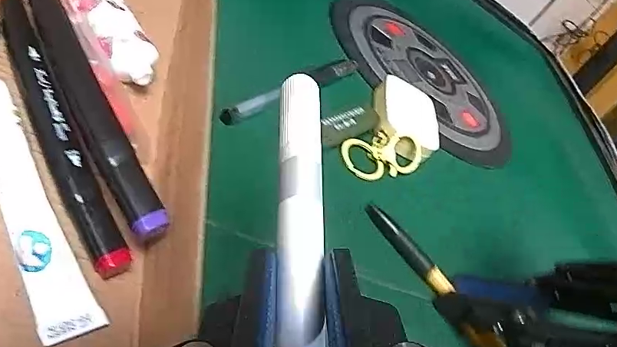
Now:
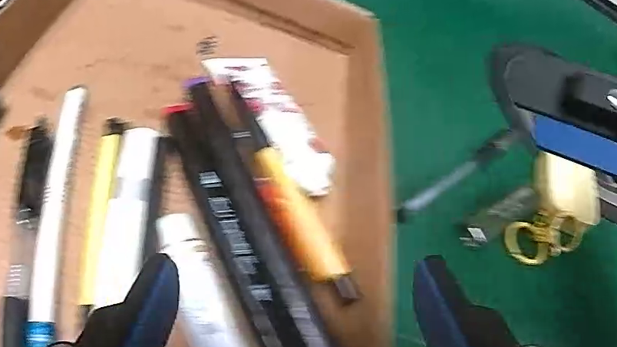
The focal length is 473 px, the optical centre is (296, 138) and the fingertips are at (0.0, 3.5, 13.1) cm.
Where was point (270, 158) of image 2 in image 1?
[96, 44]
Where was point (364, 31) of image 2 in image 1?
out of view
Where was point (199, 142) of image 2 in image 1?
[30, 26]
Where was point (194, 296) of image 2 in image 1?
[10, 163]
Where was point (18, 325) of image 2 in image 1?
out of view
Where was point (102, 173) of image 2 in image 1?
out of view
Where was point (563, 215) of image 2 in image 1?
[401, 136]
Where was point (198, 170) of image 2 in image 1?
[26, 49]
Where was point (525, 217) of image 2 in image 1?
[361, 135]
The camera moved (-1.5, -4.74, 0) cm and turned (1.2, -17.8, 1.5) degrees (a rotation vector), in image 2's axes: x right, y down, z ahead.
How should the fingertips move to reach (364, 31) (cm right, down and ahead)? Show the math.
In image 1: out of view, so can't triangulate
Depth by eye ≈ 31.5 cm
Right of the camera ≈ 4.6 cm
Down from the camera ≈ -7.3 cm
From the fingertips = (right, down, depth) − fingertips = (4.6, -7.3, 31.5) − (0.0, 3.5, 13.1) = (4.6, -10.8, 18.4) cm
If I closed now, would that point be between the fingertips? no
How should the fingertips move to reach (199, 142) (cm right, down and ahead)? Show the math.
In image 1: (30, 26)
Lens distortion: too large to triangulate
Depth by eye ≈ 21.4 cm
Right of the camera = (x − centre x) × depth ÷ focal length = (199 − 296) × 21.4 ÷ 473 = -4.4 cm
Down from the camera = (y − centre y) × depth ÷ focal length = (142 − 138) × 21.4 ÷ 473 = 0.2 cm
From the fingertips = (right, down, depth) − fingertips = (-4.4, 0.2, 21.4) − (0.0, 3.5, 13.1) = (-4.4, -3.3, 8.3) cm
If I closed now, would that point be between the fingertips? no
